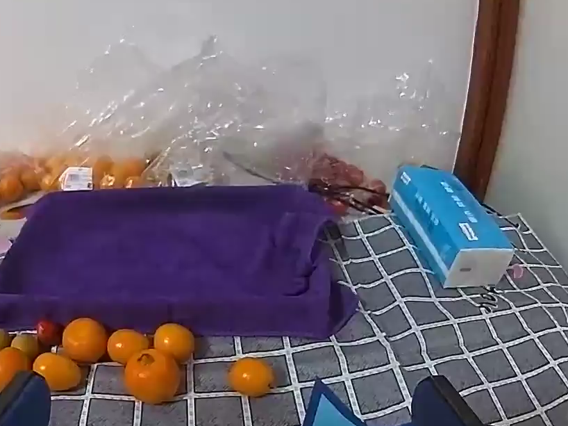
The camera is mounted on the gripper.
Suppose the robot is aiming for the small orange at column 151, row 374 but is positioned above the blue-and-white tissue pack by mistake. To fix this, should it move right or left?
left
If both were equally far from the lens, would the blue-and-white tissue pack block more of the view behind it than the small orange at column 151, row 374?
yes
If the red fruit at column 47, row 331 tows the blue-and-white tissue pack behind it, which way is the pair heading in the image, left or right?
left
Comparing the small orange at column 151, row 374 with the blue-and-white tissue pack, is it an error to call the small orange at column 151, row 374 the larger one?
yes
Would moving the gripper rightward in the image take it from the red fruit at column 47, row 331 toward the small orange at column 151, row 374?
yes
